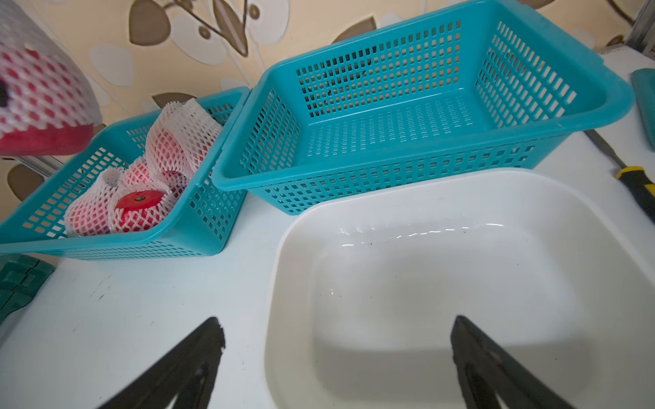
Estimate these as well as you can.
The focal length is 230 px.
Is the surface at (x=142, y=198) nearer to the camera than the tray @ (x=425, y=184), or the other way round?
tray @ (x=425, y=184)
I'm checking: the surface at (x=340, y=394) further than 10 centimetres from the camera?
Yes.
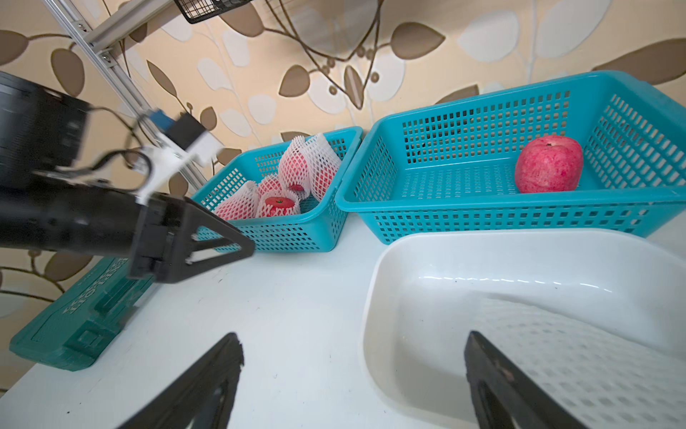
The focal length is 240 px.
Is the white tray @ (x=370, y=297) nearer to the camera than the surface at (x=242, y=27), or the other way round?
white tray @ (x=370, y=297)
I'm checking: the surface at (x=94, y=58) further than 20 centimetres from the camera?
Yes.
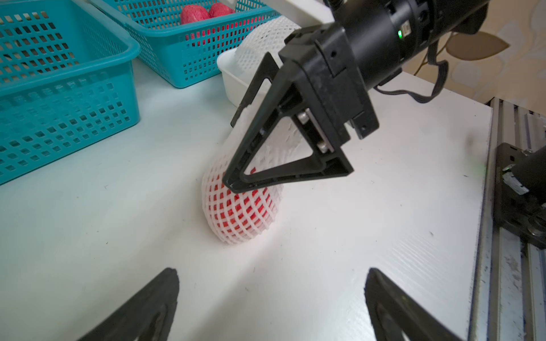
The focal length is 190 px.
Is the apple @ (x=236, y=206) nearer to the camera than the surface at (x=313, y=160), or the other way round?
surface at (x=313, y=160)
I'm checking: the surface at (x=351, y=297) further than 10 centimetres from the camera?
Yes.
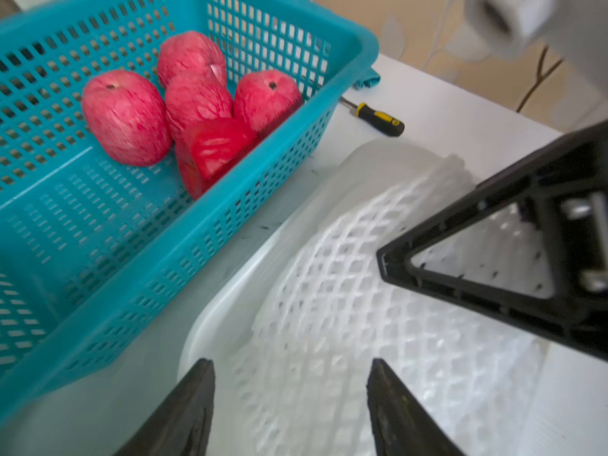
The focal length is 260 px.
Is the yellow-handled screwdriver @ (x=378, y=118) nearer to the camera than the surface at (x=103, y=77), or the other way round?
surface at (x=103, y=77)
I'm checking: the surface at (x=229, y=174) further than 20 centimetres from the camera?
No.
